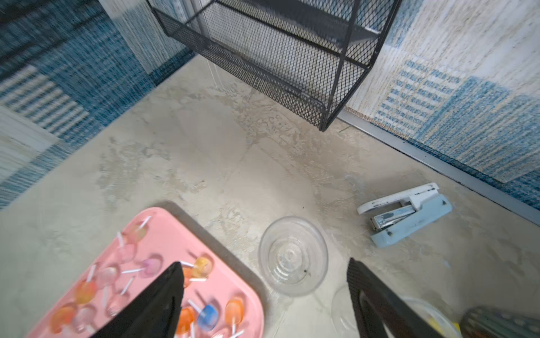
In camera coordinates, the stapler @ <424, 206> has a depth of 23.4 cm.
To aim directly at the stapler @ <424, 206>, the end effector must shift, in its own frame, down.
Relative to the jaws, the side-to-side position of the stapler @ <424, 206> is 19.4 cm to the right.
